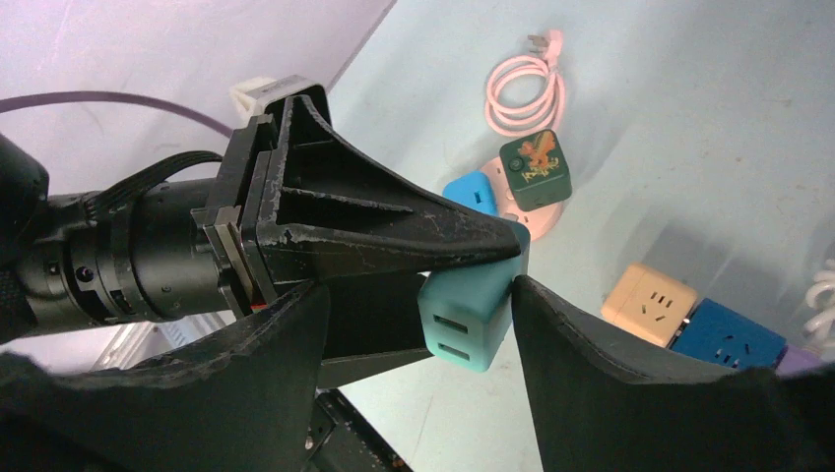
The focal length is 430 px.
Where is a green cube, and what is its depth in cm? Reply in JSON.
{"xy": [535, 164], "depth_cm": 40.2}
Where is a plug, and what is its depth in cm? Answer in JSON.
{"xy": [648, 304], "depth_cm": 35.2}
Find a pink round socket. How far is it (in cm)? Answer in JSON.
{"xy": [541, 218], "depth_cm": 44.4}
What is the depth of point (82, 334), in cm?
65.3
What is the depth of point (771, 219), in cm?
38.9
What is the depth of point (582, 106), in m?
0.494
